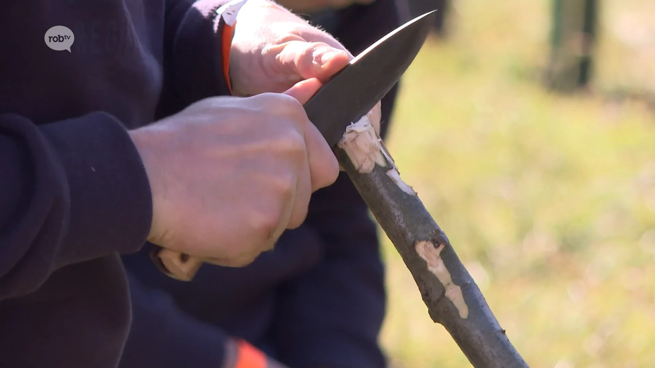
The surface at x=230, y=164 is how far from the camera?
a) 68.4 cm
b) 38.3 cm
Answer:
a) 68.4 cm
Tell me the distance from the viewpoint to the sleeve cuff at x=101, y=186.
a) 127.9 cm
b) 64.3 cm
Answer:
b) 64.3 cm
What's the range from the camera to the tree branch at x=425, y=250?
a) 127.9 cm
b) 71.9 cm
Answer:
b) 71.9 cm
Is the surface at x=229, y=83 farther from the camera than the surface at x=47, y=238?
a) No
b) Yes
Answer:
b) Yes
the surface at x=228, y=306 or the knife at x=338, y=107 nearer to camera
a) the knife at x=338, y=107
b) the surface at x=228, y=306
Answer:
a) the knife at x=338, y=107
